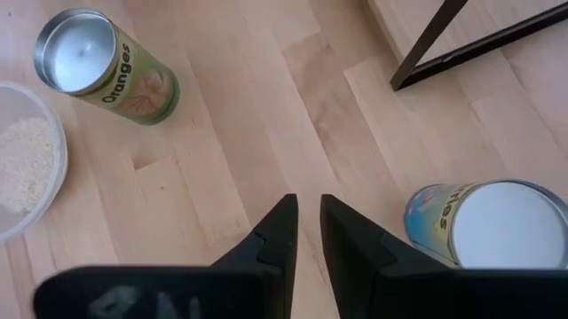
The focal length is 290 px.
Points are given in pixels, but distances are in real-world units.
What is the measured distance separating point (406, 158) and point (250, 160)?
0.483 ft

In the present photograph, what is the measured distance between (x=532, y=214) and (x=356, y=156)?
0.14 m

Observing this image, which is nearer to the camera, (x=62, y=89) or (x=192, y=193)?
(x=62, y=89)

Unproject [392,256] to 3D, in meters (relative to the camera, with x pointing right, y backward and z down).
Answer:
(0.023, -0.061, 0.020)

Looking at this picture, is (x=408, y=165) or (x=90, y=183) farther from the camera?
(x=90, y=183)

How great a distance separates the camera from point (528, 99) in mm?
258

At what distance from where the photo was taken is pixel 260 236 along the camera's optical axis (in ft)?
0.23

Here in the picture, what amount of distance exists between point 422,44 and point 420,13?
6.5cm

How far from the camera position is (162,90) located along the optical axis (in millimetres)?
274

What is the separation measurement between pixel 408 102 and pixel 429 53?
2.02 inches

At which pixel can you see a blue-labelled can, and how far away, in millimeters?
(493,232), 162 millimeters

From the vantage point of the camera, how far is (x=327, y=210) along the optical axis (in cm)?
9.1

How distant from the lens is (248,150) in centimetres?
28.6

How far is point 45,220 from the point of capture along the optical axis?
304 mm

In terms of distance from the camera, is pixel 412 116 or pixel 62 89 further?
pixel 412 116

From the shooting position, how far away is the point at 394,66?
0.28 metres

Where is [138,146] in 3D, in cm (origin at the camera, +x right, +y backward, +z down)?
(-15.4, -30.1, -1.4)

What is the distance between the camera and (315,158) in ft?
0.91
